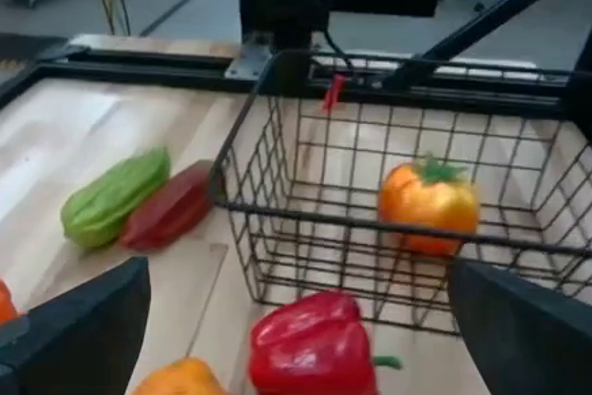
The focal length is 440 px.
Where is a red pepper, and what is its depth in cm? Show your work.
Pixel: (315, 357)
Edge pixels: (249, 376), (371, 354)
Span in pixels = √((371 − 249)² + (376 − 354)²) = 124 px
Real span ≈ 6.9 cm
Distance from the camera = focal length × real span / span in pixels = 440 × 6.9 / 124 = 24.5 cm
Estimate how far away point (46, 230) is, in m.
0.397
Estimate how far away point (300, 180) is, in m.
0.450
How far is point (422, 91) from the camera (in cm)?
56.1
